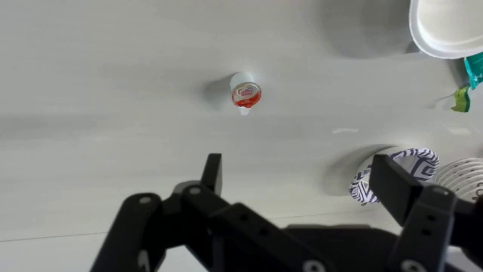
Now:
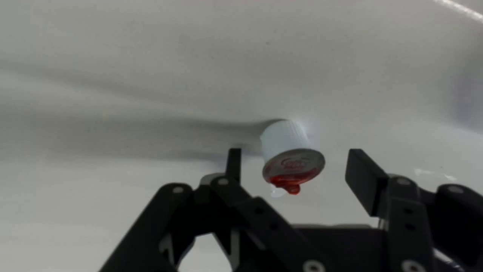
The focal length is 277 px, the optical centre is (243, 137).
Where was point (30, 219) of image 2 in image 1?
[120, 160]
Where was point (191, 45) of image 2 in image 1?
[182, 43]
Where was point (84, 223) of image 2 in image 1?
[149, 159]
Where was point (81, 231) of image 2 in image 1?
[148, 166]
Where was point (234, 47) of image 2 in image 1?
[201, 40]
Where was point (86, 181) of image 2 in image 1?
[147, 128]
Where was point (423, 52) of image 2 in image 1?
[295, 22]
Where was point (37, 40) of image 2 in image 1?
[119, 55]
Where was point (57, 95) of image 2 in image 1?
[129, 79]
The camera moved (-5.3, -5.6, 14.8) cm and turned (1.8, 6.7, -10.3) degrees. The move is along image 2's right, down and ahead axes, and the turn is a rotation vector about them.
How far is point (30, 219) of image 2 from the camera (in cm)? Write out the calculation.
In image 1: (120, 160)
Lens distortion: small
Without the rotation = (120, 160) rotated by (-1.8, -6.7, 10.3) degrees = (76, 144)
Shift in y = 144 - 219 = -75 px
Pixels from centre = 144 - 137 = 7 px
Depth = (focal length × move down - pixels from centre × move ahead) / shift = (277 × (-5.6) - 7 × 14.8) / (-75) = (-1551.2 - 103.6) / (-75) = -1654.8 / (-75) = 22.1 cm
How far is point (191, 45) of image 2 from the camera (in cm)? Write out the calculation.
In image 1: (182, 43)
Lens distortion: small
Without the rotation = (182, 43) rotated by (-1.8, -6.7, 10.3) degrees = (166, 38)
Shift in x = 166 - 191 = -25 px
Pixels from centre = 166 - 243 = -77 px
Depth = (focal length × move right - pixels from centre × move ahead) / shift = (277 × (-5.3) - (-77) × 14.8) / (-25) = (-1468.1 - (-1139.6)) / (-25) = -328.5 / (-25) = 13.1 cm
